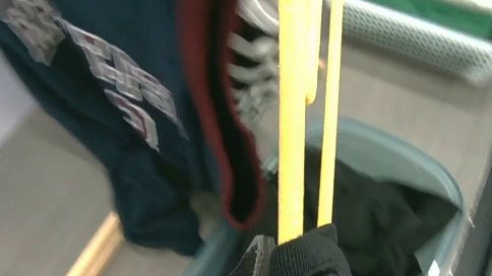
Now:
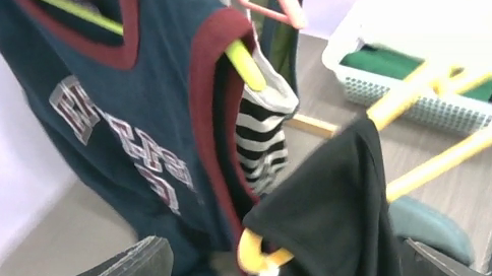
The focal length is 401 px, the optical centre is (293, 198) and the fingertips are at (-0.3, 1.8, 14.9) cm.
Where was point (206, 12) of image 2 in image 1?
out of view
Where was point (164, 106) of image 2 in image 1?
[145, 16]
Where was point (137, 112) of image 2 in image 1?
[112, 23]
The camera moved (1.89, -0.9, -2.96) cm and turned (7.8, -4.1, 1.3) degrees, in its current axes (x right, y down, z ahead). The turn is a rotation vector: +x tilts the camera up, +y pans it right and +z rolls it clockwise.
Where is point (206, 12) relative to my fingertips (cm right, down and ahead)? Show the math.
Same point in image 1: out of view, so can't triangulate
Depth by eye ≈ 20.6 cm
Right of the camera = (x - centre x) · depth / focal length = (206 - 293) · 20.6 / 401 = -4.5 cm
Down from the camera = (y - centre y) · depth / focal length = (12 - 198) · 20.6 / 401 = -9.6 cm
Offset = (right, down, depth) - fingertips = (-4.5, -9.6, 20.6) - (-0.3, 1.8, 14.9) = (-4.2, -11.4, 5.7) cm
Is that point where the fingertips would close? no
